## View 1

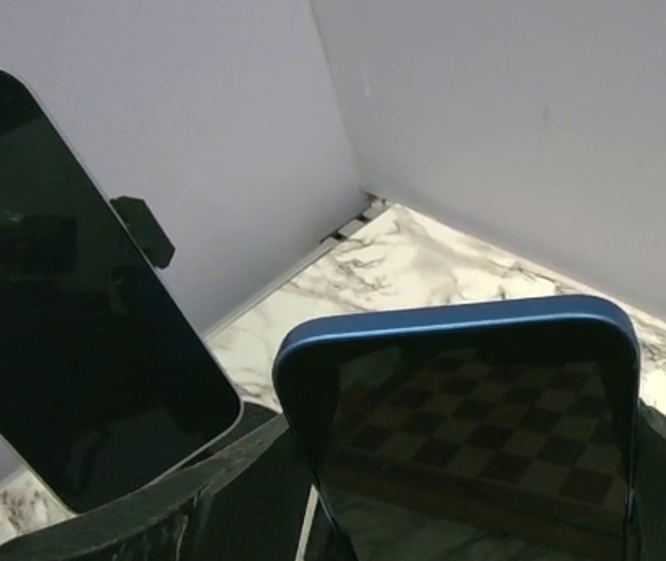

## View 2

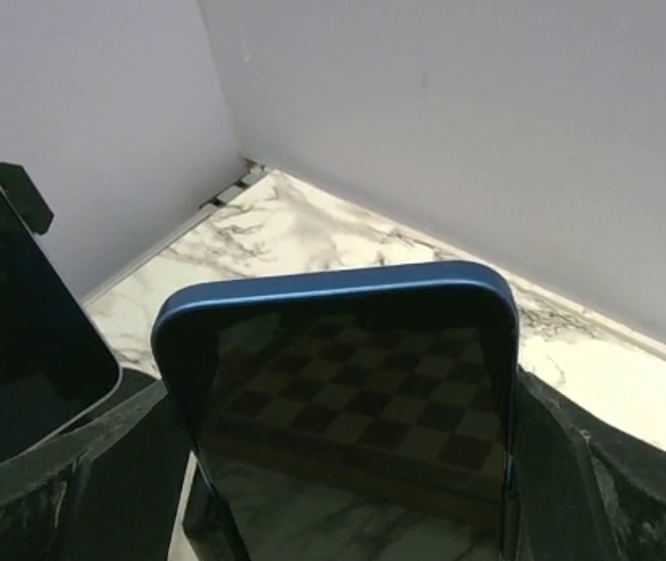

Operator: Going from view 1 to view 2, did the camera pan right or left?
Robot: right
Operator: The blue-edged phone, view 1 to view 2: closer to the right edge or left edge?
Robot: left edge
